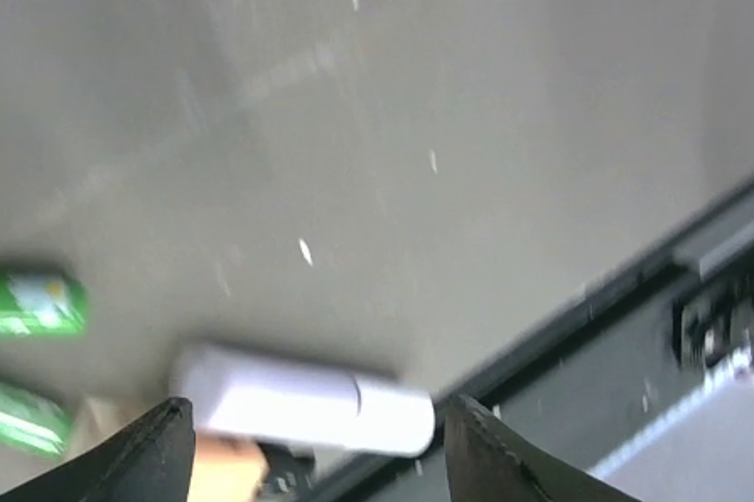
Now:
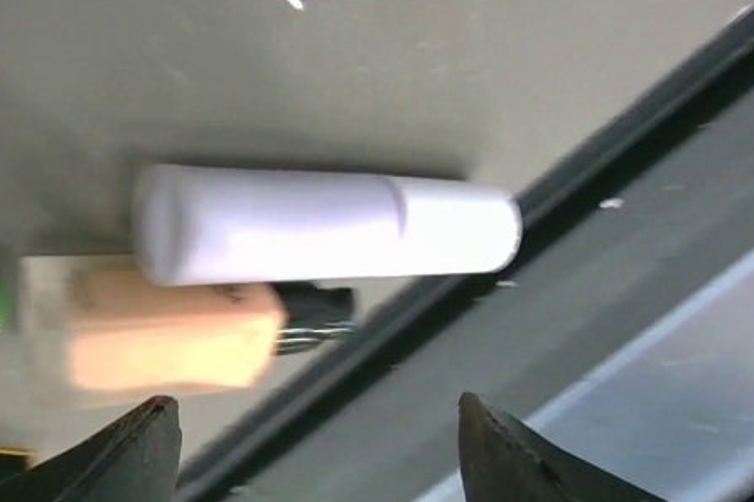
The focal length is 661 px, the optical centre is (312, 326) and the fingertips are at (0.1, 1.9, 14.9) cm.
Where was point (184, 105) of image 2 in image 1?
[225, 306]
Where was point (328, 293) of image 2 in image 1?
[295, 454]
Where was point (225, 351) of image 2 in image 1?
[221, 487]
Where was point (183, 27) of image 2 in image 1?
[237, 257]
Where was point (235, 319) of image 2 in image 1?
[234, 462]
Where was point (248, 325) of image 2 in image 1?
[242, 469]
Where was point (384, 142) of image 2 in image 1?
[347, 349]
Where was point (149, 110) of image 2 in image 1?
[204, 306]
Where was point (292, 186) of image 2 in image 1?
[289, 370]
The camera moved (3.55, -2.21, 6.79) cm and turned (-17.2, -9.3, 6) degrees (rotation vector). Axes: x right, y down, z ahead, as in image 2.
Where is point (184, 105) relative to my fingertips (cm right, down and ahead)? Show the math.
In image 1: (225, 306)
Lens distortion: small
With the camera's turn undone = (225, 306) rotated by (17.2, 9.3, -6) degrees = (319, 104)
Parallax in x = 319 - 184 = 135 px
Pixels from centre = 319 - 312 = 7 px
Depth = (focal length × move right - pixels from centre × move ahead) / parallax = (661 × 3.55 - 7 × 6.79) / 135 = (2346.55 - 47.53) / 135 = 2299.02 / 135 = 17.0 cm
Right of the camera = (x - centre x) × depth / focal length = (184 - 312) × 17.0 / 661 = -3.3 cm
Down from the camera = (y - centre y) × depth / focal length = (105 - 326) × 17.0 / 661 = -5.7 cm
From the fingertips = (right, down, depth) - fingertips = (-3.3, -5.7, 17.0) - (0.1, 1.9, 14.9) = (-3.4, -7.6, 2.1) cm
Between the fingers? no
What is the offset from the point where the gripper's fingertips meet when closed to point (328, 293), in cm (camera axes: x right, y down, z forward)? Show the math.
In image 1: (295, 454)
Lens distortion: small
With the camera's turn undone = (295, 454) rotated by (17.2, 9.3, -6) degrees = (406, 249)
Parallax in x = 406 - 328 = 78 px
Pixels from centre = 406 - 312 = 94 px
Depth = (focal length × move right - pixels from centre × move ahead) / parallax = (661 × 3.55 - 94 × 6.79) / 78 = (2346.55 - 638.26) / 78 = 1708.29 / 78 = 21.9 cm
Right of the camera = (x - centre x) × depth / focal length = (328 - 312) × 21.9 / 661 = 0.5 cm
Down from the camera = (y - centre y) × depth / focal length = (293 - 326) × 21.9 / 661 = -1.1 cm
From the fingertips = (right, down, depth) - fingertips = (0.5, -1.1, 21.9) - (0.1, 1.9, 14.9) = (0.4, -3.0, 7.0) cm
Between the fingers? no
